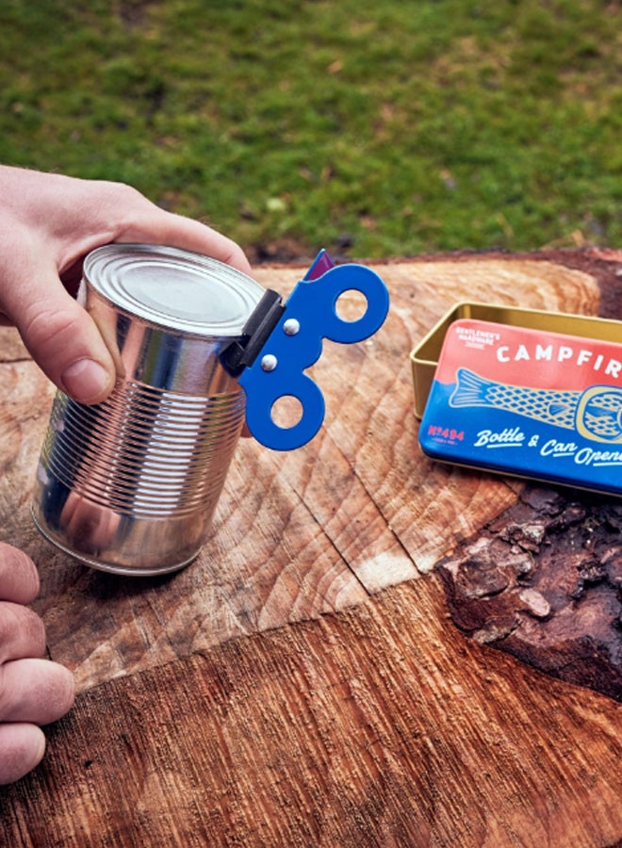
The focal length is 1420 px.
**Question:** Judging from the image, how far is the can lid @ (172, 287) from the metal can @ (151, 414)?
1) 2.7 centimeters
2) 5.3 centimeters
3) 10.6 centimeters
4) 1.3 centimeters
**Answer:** 2)

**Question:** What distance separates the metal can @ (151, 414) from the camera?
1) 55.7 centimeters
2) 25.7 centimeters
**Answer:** 1)

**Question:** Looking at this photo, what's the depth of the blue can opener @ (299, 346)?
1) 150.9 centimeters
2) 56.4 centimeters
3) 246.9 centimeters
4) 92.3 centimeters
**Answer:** 2)

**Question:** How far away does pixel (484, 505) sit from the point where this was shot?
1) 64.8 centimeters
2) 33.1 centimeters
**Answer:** 1)

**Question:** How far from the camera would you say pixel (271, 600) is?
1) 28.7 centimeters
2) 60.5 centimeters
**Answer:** 2)

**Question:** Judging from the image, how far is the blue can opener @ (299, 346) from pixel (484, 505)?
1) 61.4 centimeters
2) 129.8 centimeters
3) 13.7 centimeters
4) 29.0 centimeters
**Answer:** 3)

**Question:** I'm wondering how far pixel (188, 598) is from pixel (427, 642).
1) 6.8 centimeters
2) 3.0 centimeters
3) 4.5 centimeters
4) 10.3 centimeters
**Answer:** 4)

